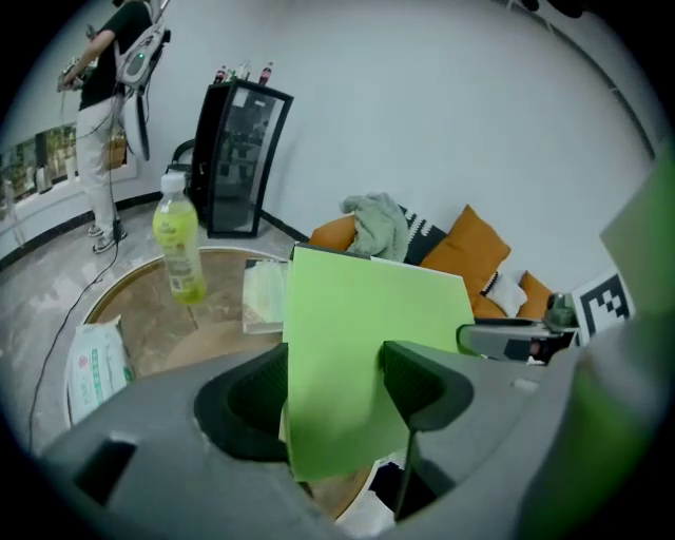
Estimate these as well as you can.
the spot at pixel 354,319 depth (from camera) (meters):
0.10
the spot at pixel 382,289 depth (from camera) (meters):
0.12
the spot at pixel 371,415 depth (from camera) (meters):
0.08
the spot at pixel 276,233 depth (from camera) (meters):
1.41
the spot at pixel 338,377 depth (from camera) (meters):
0.09
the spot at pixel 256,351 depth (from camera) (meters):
0.07
